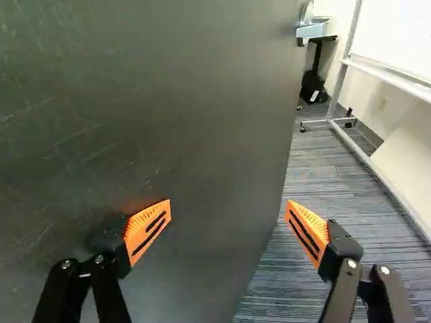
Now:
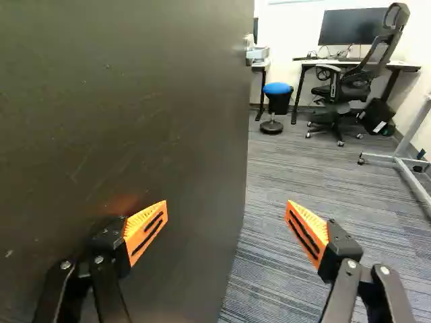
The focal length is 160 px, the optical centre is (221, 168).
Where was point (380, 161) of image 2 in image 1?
[317, 125]
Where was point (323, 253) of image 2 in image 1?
on the gripper
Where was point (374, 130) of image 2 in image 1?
[310, 99]
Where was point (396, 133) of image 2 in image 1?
[329, 99]
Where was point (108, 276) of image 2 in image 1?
on the gripper
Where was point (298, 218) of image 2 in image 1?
on the gripper
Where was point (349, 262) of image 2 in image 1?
on the gripper
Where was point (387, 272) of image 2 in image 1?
on the gripper
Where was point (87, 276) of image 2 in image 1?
on the gripper
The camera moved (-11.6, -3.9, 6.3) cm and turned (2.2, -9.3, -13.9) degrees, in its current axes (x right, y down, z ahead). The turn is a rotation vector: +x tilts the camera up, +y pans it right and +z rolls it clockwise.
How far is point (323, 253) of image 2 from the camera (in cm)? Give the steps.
In image 1: it moves with the camera, so can't triangulate
Depth ≈ 11.4 cm
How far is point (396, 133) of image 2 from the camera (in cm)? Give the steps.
In image 1: (329, 99)
Lens distortion: too large to triangulate
Depth ≈ 192.0 cm
